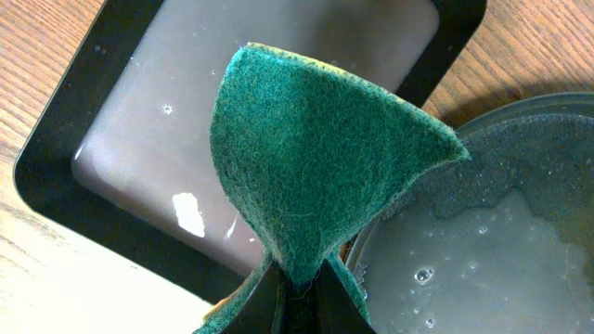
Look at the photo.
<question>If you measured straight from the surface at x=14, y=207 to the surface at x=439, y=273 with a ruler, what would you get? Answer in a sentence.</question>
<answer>The 3D distance between the surface at x=14, y=207 and the surface at x=439, y=273 comes to 33.7 cm.</answer>
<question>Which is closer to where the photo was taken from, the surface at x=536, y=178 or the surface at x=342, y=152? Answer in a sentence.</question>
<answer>Between the surface at x=342, y=152 and the surface at x=536, y=178, the nearer to the camera turns out to be the surface at x=342, y=152.</answer>
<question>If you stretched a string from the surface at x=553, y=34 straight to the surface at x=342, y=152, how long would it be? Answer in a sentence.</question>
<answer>In the real scene, the surface at x=553, y=34 and the surface at x=342, y=152 are separated by 26.3 cm, point to point.</answer>
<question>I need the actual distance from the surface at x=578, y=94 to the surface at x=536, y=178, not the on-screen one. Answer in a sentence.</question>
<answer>distance from the surface at x=578, y=94 to the surface at x=536, y=178 is roughly 7.3 cm</answer>
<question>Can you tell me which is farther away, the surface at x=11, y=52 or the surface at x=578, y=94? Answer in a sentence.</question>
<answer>Out of the surface at x=11, y=52 and the surface at x=578, y=94, the one further from the camera is the surface at x=578, y=94.</answer>
